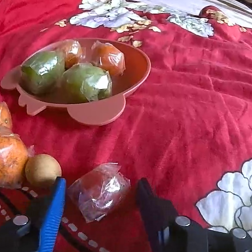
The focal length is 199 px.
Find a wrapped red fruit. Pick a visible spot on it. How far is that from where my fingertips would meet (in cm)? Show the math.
Where the fingertips would meet: at (102, 188), depth ≈ 12.9 cm
Wrapped red fruit: at (100, 196), depth ≈ 10.3 cm
Ahead = object depth − fingertip depth = 10.3 − 12.9 = -2.6 cm
Right of the fingertips ≈ -0.1 cm
Down from the fingertips ≈ -0.3 cm
Total distance = √(ahead² + right² + down²) = √((-2.6)² + (-0.1)² + (-0.3)²) = 2.6 cm
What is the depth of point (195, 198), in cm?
11.0
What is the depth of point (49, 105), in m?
0.167
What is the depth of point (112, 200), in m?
0.104
